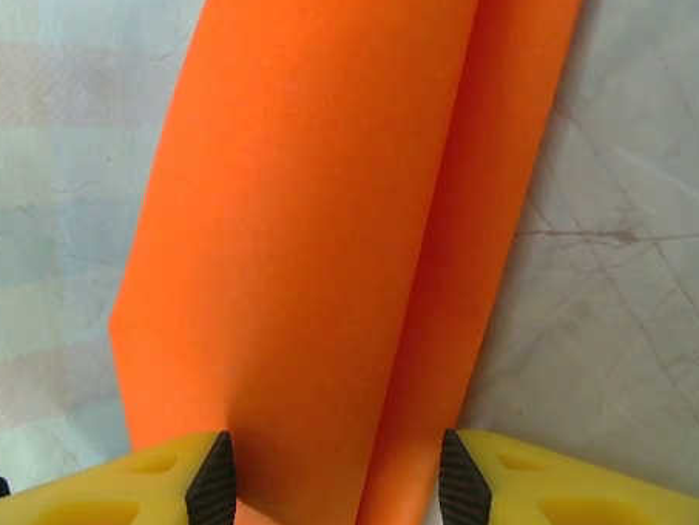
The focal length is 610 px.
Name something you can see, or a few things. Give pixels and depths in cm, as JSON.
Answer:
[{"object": "paper", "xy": [351, 169], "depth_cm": 7.4}]

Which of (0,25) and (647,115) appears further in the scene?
(0,25)

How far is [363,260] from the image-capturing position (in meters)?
0.08

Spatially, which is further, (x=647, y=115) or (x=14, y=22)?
(x=14, y=22)

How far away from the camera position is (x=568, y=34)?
0.07 m

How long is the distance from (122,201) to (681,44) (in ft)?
0.49

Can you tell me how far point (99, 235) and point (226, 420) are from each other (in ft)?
0.41

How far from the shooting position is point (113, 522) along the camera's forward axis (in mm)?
71

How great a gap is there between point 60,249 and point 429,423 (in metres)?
0.18

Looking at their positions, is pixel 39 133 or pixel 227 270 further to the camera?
pixel 39 133

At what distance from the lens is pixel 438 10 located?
0.225 ft

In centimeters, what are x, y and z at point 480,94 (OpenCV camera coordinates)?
(1.6, -2.1, 7.5)

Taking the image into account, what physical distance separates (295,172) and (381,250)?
0.049 ft

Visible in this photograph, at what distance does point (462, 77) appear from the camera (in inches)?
2.92

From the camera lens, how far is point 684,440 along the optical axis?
2.94 inches

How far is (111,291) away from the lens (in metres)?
0.19

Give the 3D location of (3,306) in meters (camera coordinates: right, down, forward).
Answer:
(-0.168, 0.021, 0.288)

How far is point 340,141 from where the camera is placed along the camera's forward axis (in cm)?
7.3
